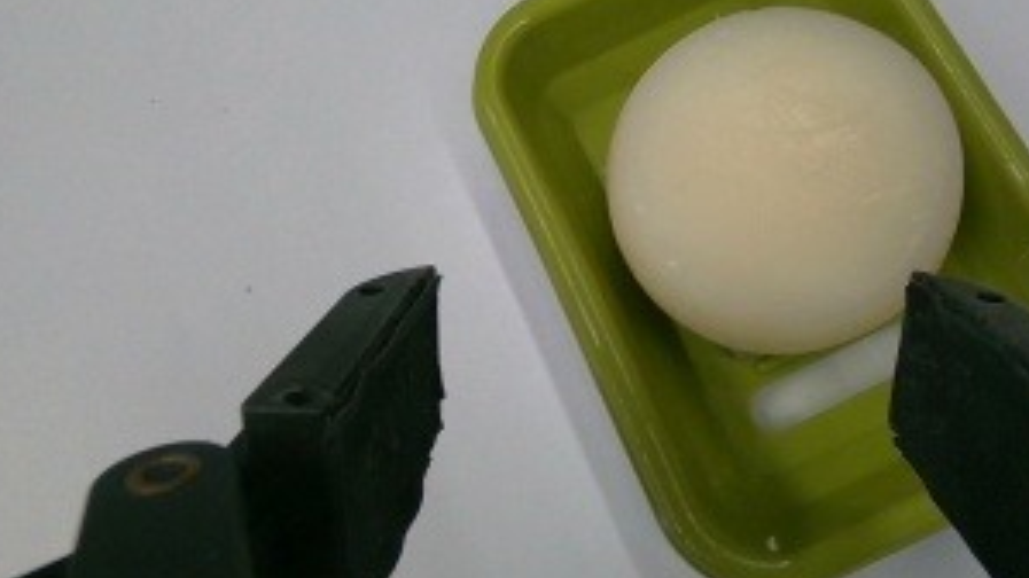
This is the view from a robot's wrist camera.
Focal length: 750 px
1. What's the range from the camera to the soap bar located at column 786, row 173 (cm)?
13.2 cm
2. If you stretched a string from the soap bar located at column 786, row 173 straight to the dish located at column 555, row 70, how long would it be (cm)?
6.4 cm
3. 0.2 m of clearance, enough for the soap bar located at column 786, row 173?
yes
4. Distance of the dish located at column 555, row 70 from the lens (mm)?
171 mm
